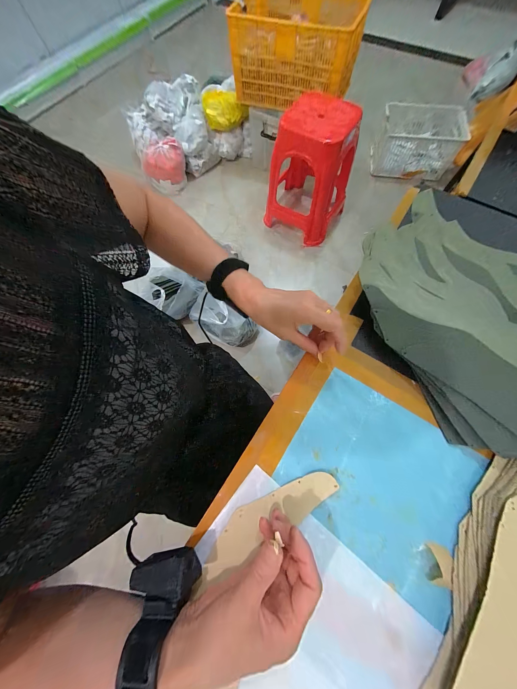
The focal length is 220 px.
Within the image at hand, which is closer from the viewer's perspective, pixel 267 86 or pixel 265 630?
pixel 265 630

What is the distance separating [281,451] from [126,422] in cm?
18.5

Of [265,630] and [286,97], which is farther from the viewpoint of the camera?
[286,97]

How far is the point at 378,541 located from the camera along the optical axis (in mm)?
253

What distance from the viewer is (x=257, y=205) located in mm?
1525

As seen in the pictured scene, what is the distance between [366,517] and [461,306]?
11.70 inches

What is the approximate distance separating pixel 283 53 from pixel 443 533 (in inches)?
74.23

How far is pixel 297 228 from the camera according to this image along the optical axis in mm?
1325

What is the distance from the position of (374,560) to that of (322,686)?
0.400ft

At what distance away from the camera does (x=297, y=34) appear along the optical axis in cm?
100.0

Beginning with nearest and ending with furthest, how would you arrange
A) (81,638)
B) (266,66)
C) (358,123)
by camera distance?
(81,638), (358,123), (266,66)

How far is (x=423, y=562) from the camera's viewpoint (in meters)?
0.243

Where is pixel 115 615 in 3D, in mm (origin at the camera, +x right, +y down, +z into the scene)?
(-146, 277, 223)

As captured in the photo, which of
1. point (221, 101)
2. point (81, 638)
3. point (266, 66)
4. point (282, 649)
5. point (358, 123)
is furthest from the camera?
point (221, 101)

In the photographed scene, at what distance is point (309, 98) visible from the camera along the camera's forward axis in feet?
3.076

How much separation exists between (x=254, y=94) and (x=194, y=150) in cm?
49.3

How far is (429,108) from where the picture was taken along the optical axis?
134.1cm

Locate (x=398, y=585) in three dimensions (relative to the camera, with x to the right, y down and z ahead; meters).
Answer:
(0.154, 0.264, 0.239)

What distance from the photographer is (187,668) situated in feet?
0.571

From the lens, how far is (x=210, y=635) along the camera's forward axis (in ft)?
0.575

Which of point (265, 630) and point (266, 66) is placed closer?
point (265, 630)

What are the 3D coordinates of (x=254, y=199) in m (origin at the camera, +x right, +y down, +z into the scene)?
(-0.027, -1.015, 1.529)

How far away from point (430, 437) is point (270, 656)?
0.888 ft
